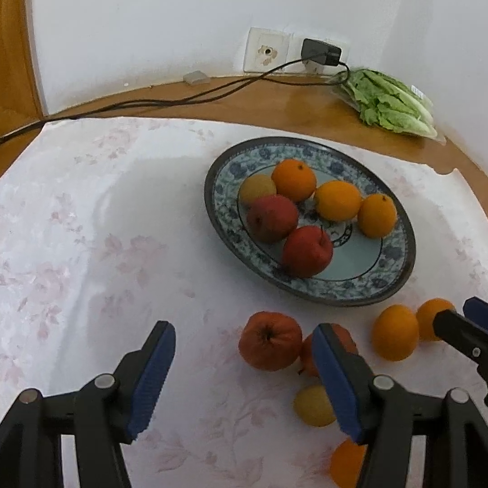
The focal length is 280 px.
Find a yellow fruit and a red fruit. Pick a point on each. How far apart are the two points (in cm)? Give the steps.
Yellow fruit: pixel (337, 197), depth ≈ 19.0 cm
Red fruit: pixel (271, 217), depth ≈ 16.7 cm
Gap in the image plane ≈ 5.5 cm
Depth gap = 19.0 − 16.7 = 2.3 cm
Total distance = √(gap in the image plane² + depth gap²) = √(5.5² + 2.3²) = 6.0 cm
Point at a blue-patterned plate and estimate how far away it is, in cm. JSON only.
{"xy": [367, 270], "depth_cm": 18.7}
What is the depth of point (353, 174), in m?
0.24
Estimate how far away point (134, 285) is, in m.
0.16
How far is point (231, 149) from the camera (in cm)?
22.0
